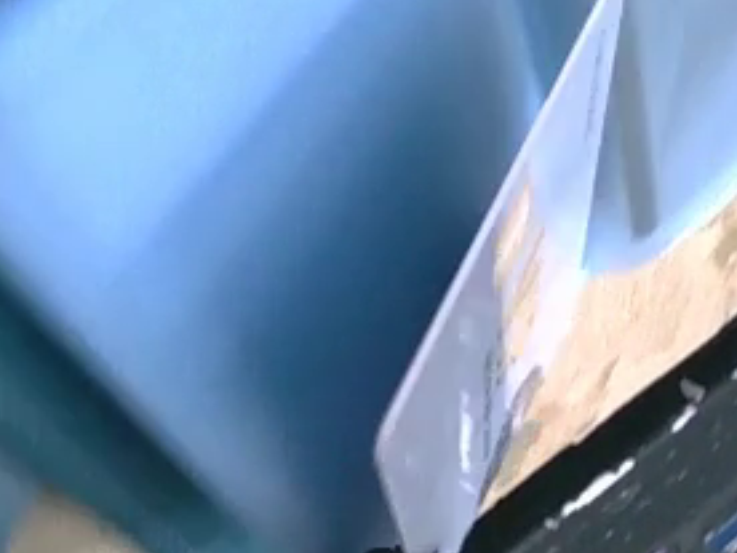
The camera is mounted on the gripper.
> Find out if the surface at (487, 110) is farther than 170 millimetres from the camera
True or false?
false
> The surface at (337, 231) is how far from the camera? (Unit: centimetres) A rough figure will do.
11 centimetres
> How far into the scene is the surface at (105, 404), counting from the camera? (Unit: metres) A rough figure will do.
0.11 metres
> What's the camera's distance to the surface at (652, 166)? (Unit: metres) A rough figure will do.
0.15 metres
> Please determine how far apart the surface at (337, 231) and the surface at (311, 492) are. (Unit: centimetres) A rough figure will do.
3 centimetres
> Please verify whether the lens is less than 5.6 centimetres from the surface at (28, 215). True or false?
false
